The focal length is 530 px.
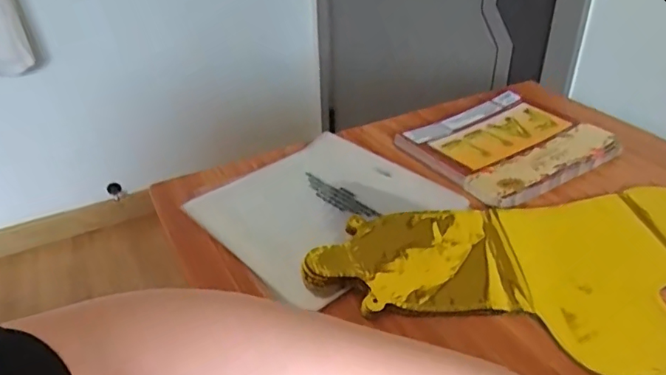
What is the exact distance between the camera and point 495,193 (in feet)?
1.687

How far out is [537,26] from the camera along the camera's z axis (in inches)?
36.47

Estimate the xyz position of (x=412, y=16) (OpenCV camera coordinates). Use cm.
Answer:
(17.2, -37.0, 114.3)

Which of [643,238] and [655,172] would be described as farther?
[655,172]

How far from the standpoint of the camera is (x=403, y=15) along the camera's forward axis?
1.169 m

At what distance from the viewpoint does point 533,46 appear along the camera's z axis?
94.6 centimetres

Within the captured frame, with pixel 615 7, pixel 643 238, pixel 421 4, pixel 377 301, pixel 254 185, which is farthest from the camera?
pixel 421 4

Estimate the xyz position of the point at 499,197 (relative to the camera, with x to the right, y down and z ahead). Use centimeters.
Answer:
(16.1, 1.0, 51.1)

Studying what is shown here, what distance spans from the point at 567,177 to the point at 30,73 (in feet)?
4.727

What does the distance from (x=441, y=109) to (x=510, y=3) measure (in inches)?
16.30

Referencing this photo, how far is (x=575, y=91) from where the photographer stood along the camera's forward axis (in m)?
0.906

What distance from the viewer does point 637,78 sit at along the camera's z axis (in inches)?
34.69

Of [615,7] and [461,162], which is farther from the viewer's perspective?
[615,7]

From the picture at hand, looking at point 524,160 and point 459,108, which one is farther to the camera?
point 459,108

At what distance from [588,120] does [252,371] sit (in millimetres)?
531

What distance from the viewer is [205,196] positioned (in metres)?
0.536

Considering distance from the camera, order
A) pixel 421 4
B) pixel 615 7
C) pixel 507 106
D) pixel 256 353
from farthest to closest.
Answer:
pixel 421 4 → pixel 615 7 → pixel 507 106 → pixel 256 353

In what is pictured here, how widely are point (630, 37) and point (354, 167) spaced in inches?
22.68

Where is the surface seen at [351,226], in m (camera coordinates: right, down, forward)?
(0.017, 0.034, 0.469)

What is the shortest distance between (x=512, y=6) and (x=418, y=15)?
0.734ft

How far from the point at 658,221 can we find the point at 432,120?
27.3cm

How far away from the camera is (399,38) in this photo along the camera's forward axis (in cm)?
117.2

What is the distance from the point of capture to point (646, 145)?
23.29 inches
